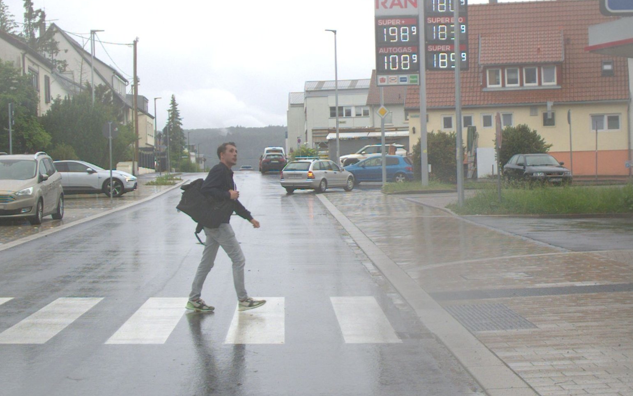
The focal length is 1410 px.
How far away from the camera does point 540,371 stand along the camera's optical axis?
9.88m

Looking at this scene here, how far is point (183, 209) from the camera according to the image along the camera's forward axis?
14.0 metres

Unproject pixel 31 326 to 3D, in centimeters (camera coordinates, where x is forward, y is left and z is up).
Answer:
(1284, 260, -117)

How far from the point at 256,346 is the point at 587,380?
334 cm

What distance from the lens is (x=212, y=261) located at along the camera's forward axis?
14257mm

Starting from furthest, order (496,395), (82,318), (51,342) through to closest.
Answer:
(82,318), (51,342), (496,395)

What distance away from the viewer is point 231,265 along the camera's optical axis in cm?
1410

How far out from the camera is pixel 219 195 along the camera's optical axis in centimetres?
1402

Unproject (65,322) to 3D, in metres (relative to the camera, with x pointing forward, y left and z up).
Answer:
(13.41, 2.39, -1.18)

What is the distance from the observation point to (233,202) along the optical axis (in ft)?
46.4

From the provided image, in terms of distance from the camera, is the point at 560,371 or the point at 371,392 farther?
the point at 560,371

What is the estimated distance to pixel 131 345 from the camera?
460 inches

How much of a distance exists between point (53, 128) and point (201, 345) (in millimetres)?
52013

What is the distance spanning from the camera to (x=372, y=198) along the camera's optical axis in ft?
28.6

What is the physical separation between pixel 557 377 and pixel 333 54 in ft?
8.20

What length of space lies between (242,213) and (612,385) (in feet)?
20.8

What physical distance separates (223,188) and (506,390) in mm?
5590

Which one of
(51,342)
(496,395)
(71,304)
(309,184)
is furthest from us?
(309,184)

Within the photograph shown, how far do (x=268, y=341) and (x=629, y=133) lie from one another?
212 ft

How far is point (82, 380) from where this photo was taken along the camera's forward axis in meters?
9.90

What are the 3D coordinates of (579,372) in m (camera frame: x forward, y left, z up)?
(9.48, -1.77, -1.16)

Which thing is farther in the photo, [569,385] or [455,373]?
[455,373]

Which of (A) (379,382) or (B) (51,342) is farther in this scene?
(B) (51,342)
